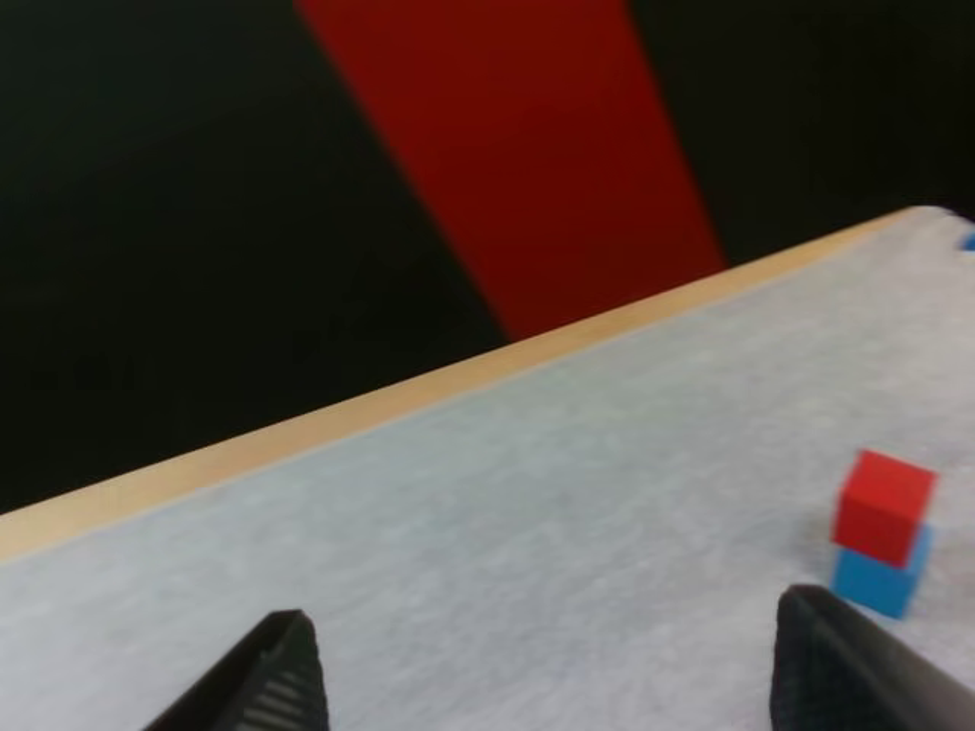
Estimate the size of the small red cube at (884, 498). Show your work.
Actual size: about 5.2 cm
Edges: (866, 555), (897, 461)
Size in pixels = sqrt((897 - 866)^2 + (555 - 461)^2) = 99 px
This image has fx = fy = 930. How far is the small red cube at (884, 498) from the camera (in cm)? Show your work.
Depth = focal length * actual size / size in pixels = 930 * 5.2 / 99 = 48.8 cm
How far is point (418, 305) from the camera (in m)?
1.040
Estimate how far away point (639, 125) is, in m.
1.040
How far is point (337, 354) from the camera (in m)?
1.027
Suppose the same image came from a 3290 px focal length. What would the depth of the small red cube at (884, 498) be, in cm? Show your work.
Depth = focal length * actual size / size in pixels = 3290 * 5.2 / 99 = 172.8 cm
